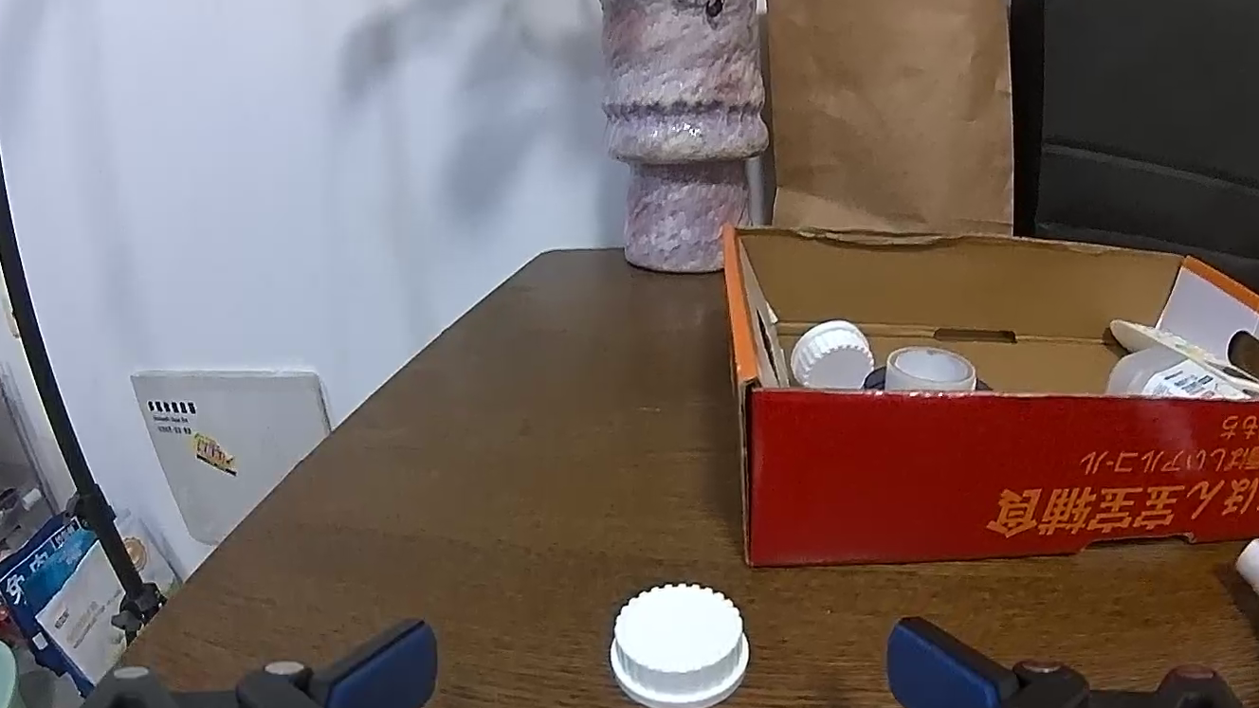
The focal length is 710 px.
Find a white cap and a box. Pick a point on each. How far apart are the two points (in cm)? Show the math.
White cap: at (680, 649), depth ≈ 19.7 cm
Box: at (1044, 462), depth ≈ 21.7 cm
Gap across the image ≈ 13.6 cm
Depth gap = 21.7 - 19.7 = 2.0 cm
Distance = √(gap across the image² + depth gap²) = √(13.6² + 2.0²) = 13.7 cm
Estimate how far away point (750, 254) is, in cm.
41.6
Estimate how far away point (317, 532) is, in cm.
28.1
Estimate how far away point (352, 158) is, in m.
0.687
